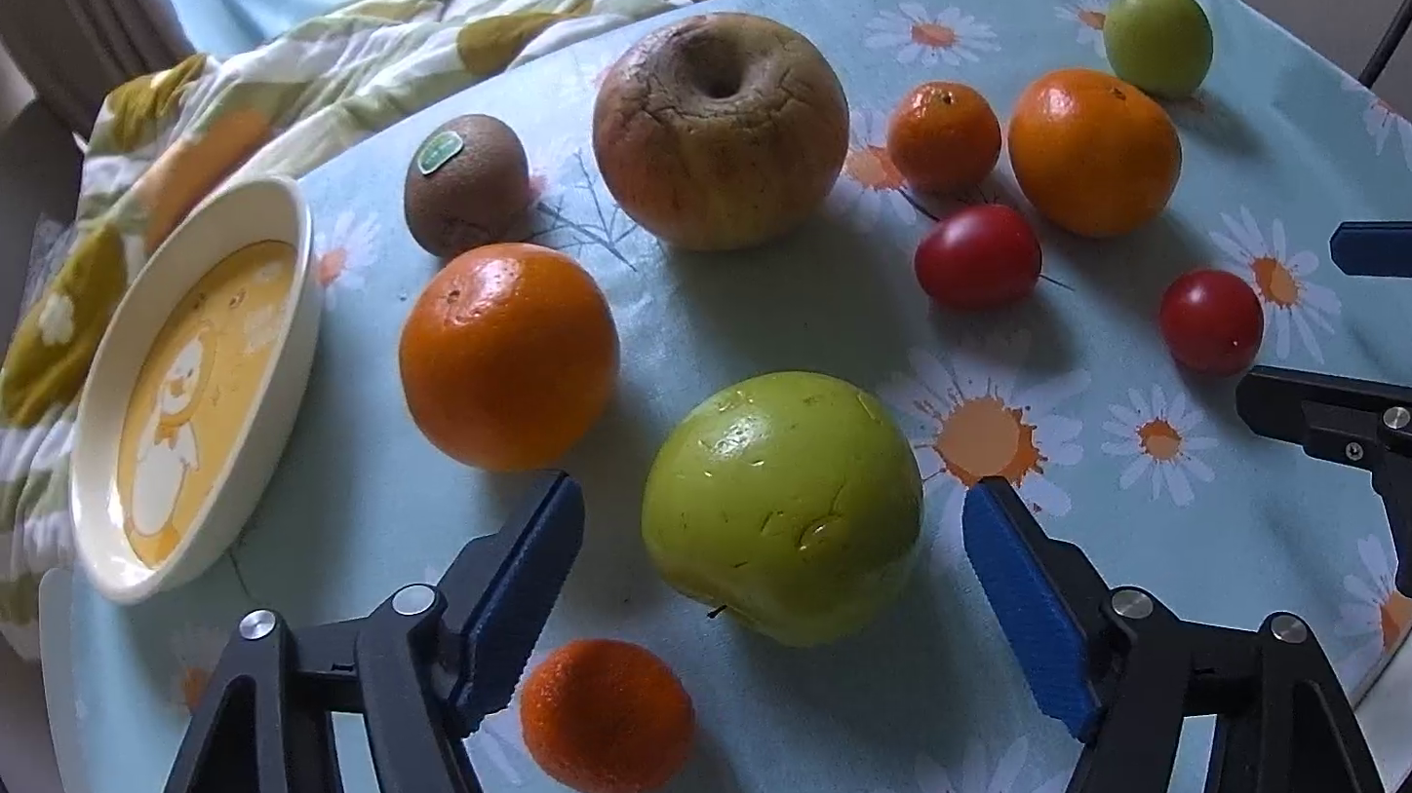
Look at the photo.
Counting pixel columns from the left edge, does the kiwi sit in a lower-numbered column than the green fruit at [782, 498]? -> yes
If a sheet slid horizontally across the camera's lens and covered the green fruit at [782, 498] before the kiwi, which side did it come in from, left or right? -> right
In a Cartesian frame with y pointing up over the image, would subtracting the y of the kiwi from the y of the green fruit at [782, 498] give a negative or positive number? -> negative
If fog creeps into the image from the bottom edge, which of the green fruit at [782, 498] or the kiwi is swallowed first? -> the green fruit
